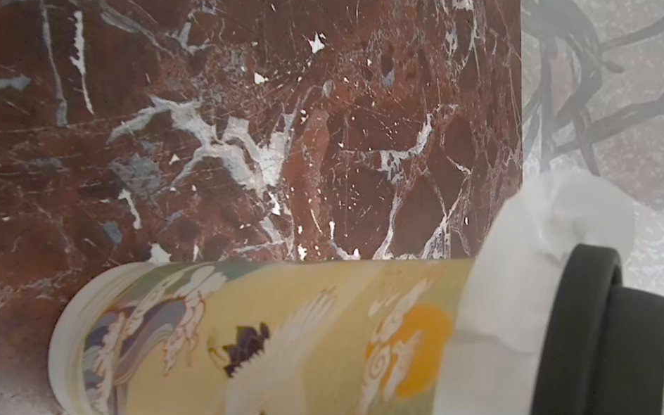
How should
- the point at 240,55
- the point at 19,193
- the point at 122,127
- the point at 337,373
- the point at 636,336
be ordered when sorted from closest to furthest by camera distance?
the point at 636,336, the point at 337,373, the point at 19,193, the point at 122,127, the point at 240,55

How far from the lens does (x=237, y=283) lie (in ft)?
0.473

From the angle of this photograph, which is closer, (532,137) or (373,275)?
(373,275)

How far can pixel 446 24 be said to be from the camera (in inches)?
16.44

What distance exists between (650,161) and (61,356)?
2.155ft

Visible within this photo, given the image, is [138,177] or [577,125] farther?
[577,125]

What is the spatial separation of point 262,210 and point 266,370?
14.8 centimetres

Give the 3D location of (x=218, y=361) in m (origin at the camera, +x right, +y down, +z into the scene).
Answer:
(-0.026, 0.036, 0.125)

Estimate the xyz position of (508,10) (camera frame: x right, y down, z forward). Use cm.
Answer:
(21.2, -21.9, 54.8)

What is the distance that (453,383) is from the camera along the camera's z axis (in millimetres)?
75

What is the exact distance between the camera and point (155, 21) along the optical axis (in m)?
0.216

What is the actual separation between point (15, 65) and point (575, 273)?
0.179 m

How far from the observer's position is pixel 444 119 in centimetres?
41.7

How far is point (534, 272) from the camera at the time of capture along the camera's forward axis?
8.2 centimetres

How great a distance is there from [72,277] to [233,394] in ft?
0.327

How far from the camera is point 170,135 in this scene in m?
0.220

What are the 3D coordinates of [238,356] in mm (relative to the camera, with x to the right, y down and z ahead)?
(-21, 34, 121)

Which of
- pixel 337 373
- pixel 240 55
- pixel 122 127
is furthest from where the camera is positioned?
pixel 240 55

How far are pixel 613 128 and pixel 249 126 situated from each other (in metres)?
0.553

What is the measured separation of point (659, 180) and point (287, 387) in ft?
2.129

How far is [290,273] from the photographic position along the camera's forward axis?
13.6 centimetres

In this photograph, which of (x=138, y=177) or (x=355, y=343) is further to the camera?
(x=138, y=177)

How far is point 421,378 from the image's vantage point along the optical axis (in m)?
0.085
